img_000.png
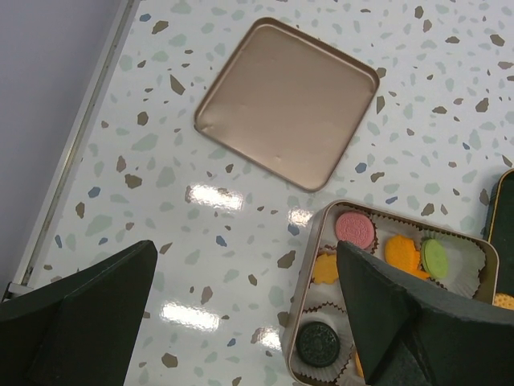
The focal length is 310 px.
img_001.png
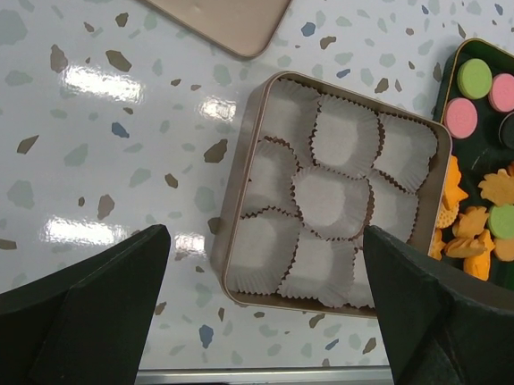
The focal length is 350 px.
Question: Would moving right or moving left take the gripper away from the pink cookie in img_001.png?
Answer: left

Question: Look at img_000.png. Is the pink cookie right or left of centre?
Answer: right

